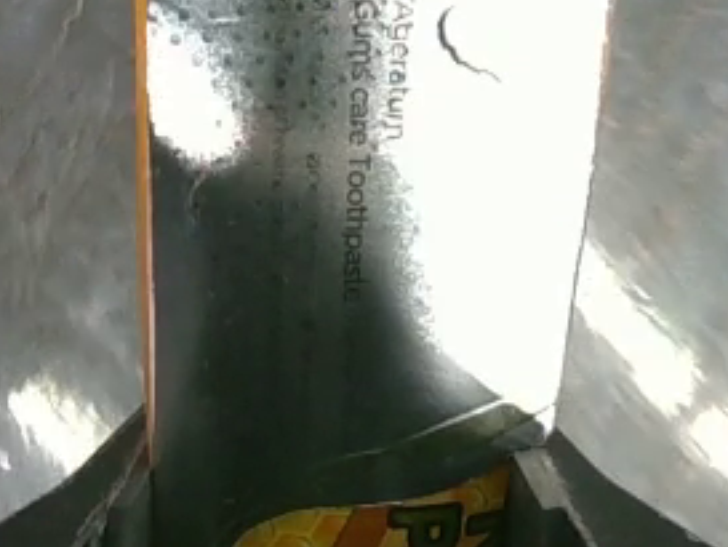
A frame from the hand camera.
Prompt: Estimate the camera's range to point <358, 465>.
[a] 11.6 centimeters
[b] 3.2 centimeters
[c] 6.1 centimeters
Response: [a] 11.6 centimeters

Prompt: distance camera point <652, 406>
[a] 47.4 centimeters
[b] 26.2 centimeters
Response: [b] 26.2 centimeters

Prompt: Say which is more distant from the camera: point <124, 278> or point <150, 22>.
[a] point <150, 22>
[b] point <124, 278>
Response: [b] point <124, 278>

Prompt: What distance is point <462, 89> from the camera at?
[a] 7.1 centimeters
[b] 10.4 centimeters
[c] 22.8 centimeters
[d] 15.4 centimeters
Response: [b] 10.4 centimeters

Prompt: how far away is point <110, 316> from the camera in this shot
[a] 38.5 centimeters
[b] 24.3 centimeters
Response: [b] 24.3 centimeters

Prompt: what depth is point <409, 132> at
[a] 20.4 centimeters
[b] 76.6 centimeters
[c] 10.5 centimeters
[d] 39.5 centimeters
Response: [c] 10.5 centimeters

